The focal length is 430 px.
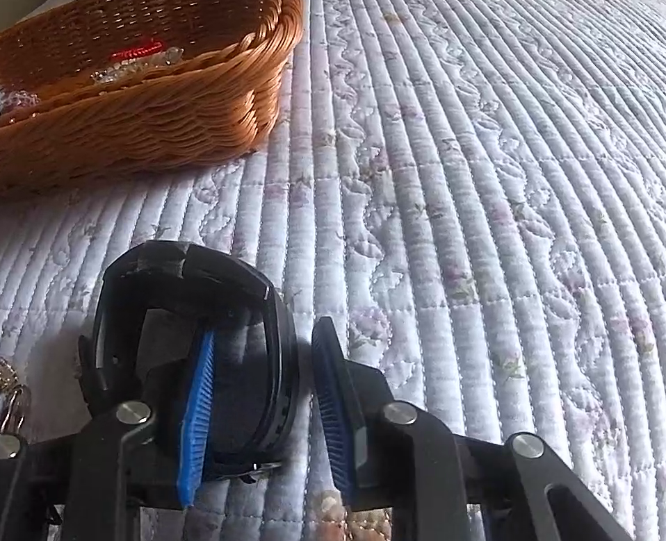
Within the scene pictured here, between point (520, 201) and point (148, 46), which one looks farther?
point (148, 46)

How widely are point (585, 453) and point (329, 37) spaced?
0.883ft

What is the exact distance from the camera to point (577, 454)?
10.2 centimetres

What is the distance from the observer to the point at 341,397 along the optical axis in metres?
0.089

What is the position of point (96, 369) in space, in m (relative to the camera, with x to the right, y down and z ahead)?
(-0.065, 0.029, 0.105)

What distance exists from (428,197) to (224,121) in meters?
0.084

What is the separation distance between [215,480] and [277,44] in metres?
0.135

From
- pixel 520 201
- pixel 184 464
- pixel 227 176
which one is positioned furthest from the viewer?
pixel 227 176

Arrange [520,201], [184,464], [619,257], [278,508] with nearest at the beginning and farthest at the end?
[184,464] < [278,508] < [619,257] < [520,201]

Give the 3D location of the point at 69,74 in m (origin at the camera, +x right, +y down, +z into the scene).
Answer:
(-0.197, -0.148, 0.256)

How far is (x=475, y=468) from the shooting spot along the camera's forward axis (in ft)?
0.244

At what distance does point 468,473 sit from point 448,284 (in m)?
0.076

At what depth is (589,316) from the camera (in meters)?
0.126

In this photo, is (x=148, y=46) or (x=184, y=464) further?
(x=148, y=46)

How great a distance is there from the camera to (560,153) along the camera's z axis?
6.74 inches

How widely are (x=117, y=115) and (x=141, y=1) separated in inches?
6.88

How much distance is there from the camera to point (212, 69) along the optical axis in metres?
0.119

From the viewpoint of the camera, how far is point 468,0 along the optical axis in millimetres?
285

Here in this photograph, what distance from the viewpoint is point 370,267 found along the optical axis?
148 millimetres

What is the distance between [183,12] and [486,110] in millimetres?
207

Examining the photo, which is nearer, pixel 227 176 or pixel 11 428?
pixel 11 428

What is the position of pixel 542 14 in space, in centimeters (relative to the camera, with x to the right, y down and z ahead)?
(17.7, -19.6, 26.9)

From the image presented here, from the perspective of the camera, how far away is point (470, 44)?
23.8cm
